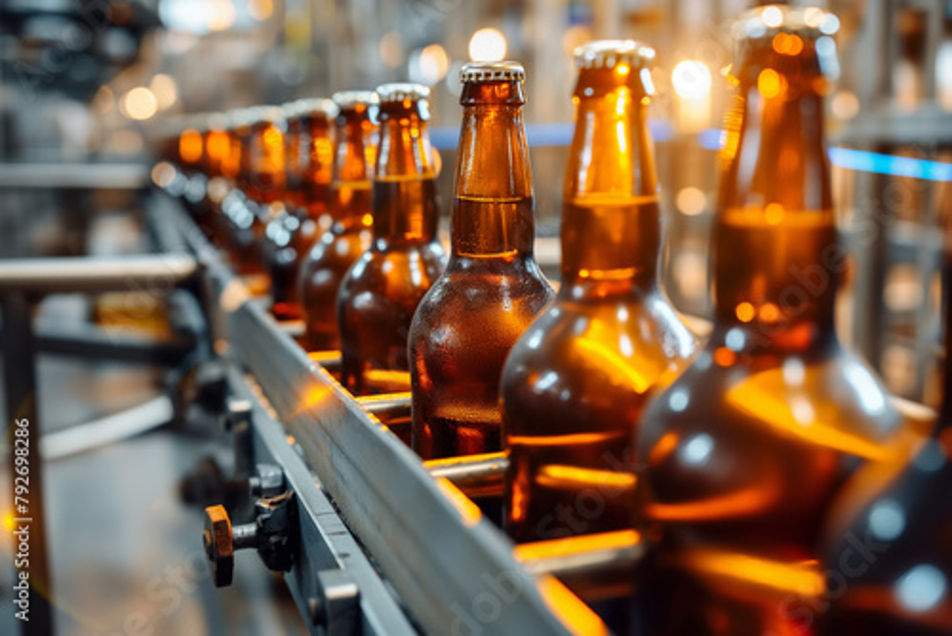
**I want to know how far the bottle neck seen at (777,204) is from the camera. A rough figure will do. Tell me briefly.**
Depth: 44 centimetres.

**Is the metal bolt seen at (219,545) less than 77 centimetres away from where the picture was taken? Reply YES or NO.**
YES

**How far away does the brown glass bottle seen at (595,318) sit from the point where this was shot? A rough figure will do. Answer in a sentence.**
The camera is 51 centimetres from the brown glass bottle seen at (595,318).

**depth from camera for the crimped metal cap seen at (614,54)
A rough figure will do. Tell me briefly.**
About 49 centimetres.

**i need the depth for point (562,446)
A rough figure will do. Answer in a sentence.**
The depth is 50 centimetres.

